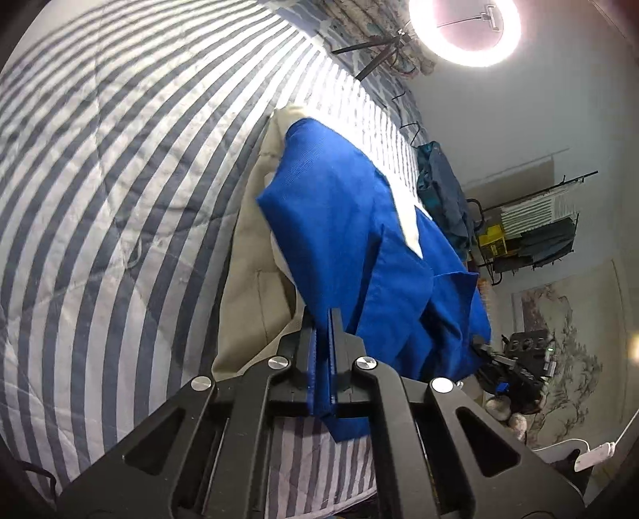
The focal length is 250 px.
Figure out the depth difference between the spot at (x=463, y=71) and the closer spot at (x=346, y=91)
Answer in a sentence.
Taking the spot at (x=346, y=91) as the reference, the spot at (x=463, y=71) is farther away by 702 millimetres.
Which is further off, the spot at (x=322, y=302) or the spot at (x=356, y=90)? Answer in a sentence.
From the camera's viewpoint, the farther of the spot at (x=322, y=302) and the spot at (x=356, y=90) is the spot at (x=356, y=90).
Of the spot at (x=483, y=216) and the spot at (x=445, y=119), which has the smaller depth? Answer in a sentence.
Of the spot at (x=445, y=119) and the spot at (x=483, y=216), the one nearer the lens is the spot at (x=445, y=119).
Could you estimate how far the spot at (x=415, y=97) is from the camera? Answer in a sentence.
The spot at (x=415, y=97) is at a depth of 1398 millimetres.
